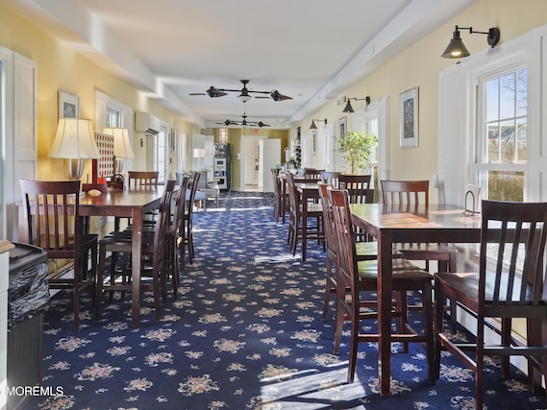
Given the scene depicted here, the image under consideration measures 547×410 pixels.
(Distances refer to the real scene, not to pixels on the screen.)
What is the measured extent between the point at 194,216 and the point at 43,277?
7.17m

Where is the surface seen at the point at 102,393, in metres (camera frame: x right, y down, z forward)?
(-0.81, 0.89, 2.23)

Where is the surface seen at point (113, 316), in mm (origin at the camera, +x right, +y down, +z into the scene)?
(-1142, 798, 3373)

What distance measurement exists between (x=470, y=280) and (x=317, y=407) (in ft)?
3.17

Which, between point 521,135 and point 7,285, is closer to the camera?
point 7,285

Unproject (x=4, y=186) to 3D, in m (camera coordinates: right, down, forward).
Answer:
(-2.02, -0.14, 3.55)

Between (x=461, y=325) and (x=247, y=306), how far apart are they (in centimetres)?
155

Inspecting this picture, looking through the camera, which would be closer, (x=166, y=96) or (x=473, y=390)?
(x=473, y=390)

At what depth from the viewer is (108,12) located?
4.50 meters

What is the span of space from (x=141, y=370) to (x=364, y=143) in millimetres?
4656

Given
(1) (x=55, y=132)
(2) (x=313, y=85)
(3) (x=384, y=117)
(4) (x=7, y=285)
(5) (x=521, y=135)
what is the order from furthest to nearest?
(2) (x=313, y=85), (3) (x=384, y=117), (1) (x=55, y=132), (5) (x=521, y=135), (4) (x=7, y=285)

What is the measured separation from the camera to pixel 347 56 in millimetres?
6364

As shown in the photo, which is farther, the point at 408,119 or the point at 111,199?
the point at 408,119

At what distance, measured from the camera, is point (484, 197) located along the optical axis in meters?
3.54

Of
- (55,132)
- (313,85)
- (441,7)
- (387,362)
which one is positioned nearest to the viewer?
(387,362)

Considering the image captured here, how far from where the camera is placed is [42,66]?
162 inches

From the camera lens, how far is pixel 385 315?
231cm

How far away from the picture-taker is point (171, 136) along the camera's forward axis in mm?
11218

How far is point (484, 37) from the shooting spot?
3.40 m

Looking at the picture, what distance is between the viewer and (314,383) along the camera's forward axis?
2359 millimetres

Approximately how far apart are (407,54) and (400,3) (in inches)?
36.4

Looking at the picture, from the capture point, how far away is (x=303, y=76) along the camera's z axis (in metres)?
7.83

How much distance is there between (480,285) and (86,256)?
291 centimetres
